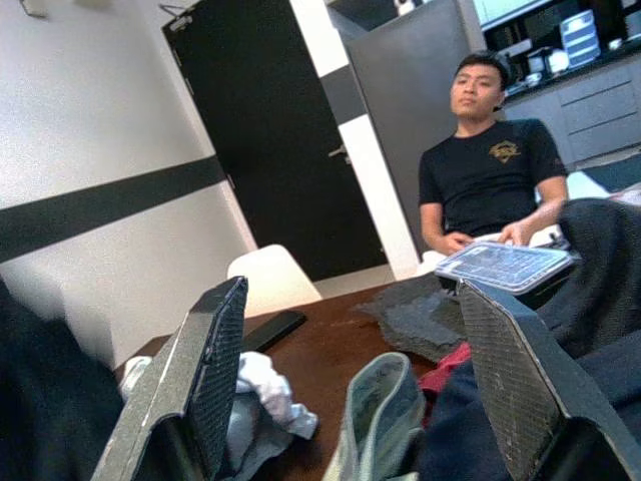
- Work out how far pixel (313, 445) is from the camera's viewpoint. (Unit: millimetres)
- 416 millimetres, roughly.
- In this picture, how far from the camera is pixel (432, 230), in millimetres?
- Close to 1287 millimetres.
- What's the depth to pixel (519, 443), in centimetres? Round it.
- Estimated at 8 centimetres.
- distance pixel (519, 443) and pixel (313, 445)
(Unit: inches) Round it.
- About 15 inches, straight-line.
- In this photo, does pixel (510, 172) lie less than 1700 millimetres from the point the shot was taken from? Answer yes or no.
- yes
